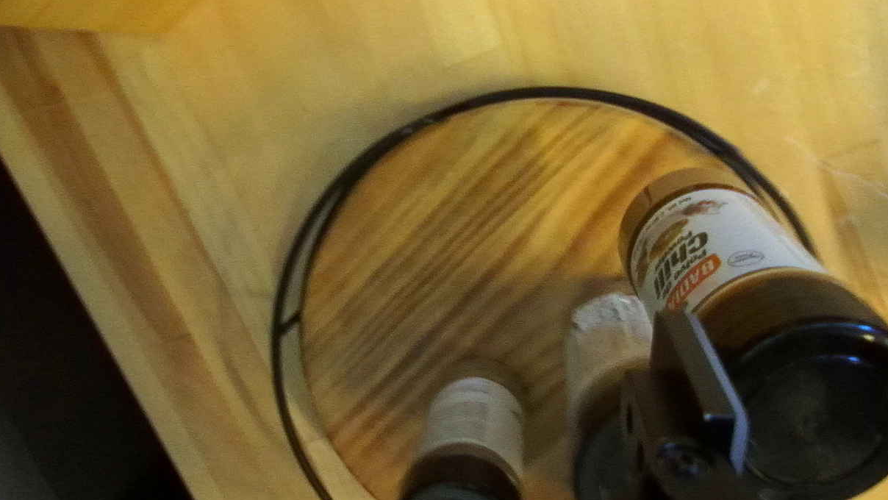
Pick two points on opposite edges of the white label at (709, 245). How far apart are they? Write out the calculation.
Physical size ~ 4.5 cm
Endpoints: (629, 268), (780, 225)
Size in the image = sqrt((780 - 629)**2 + (268 - 225)**2) = 157 px
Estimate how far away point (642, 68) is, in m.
0.335
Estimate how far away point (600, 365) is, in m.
0.264
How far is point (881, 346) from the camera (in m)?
0.144
